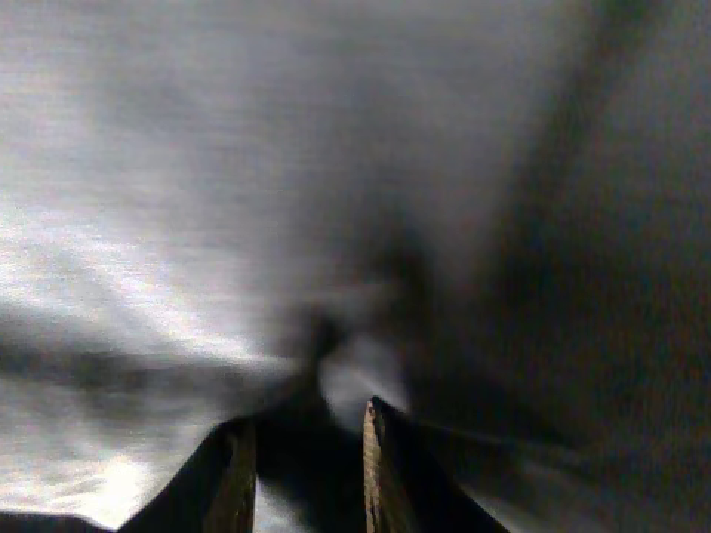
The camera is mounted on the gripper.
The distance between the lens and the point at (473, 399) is 4.1 in.
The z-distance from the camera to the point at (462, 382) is 4.0 in.
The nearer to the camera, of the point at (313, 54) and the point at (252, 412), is the point at (313, 54).
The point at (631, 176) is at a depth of 3.3 in.
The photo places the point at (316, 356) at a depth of 4.0 in.
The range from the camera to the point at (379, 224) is 3.5 in.
